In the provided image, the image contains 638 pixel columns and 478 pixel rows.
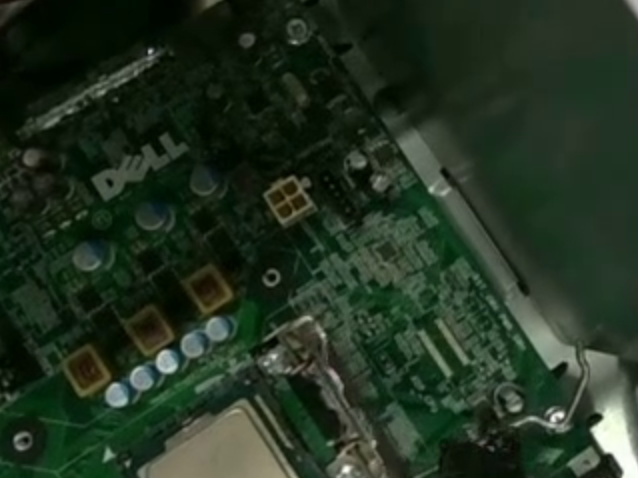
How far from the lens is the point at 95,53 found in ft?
0.582

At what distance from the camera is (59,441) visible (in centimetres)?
22.3

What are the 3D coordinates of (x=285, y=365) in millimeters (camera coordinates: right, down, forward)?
(-8, 34, 221)

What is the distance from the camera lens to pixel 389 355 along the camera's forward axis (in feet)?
0.726

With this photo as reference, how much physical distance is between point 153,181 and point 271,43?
2.02 inches

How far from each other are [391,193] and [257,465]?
8.0 cm

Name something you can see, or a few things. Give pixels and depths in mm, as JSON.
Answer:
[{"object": "thin metal lever", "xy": [579, 387], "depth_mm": 226}]

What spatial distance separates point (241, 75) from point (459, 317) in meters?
0.093

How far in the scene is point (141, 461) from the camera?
0.219 meters

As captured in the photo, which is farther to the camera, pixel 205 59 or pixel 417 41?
pixel 205 59

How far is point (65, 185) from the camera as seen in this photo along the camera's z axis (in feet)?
0.749

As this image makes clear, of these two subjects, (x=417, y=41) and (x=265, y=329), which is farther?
(x=265, y=329)

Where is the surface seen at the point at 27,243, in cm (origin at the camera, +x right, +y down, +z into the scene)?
(-7.8, 0.0, 22.8)

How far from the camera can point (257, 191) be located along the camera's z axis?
0.740 feet

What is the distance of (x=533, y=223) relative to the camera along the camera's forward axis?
0.180 m

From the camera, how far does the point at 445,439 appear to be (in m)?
0.219

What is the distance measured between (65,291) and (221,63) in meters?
0.075
